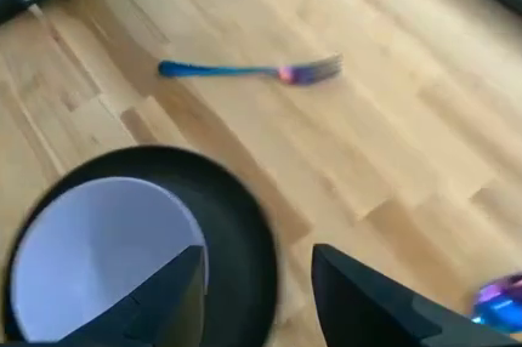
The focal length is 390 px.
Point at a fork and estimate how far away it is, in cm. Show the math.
Location: (306, 73)
Opposite edges: (160, 74), (340, 69)
Size in the image = sqrt((340 - 160)**2 + (74 - 69)**2) = 180 px
Physical size ~ 20.1 cm
Depth = focal length * physical size / size in the image = 390 * 20.1 / 180 = 43.6 cm
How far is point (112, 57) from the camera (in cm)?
46.8
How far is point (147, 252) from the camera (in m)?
0.36
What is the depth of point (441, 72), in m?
0.42
